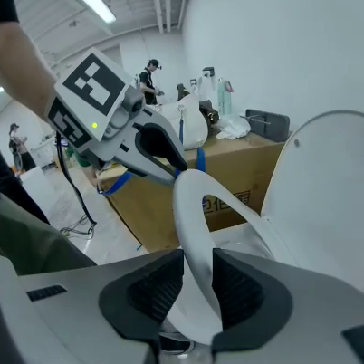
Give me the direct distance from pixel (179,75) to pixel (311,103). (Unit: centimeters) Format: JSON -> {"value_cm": 354.9}
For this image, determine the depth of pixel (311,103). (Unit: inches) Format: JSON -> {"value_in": 13.9}
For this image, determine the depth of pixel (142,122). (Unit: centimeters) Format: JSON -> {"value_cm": 18.7}
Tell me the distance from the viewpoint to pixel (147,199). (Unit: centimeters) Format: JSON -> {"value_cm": 54.1}
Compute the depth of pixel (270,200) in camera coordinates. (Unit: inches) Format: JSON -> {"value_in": 16.5}
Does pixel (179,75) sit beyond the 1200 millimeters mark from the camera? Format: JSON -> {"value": true}
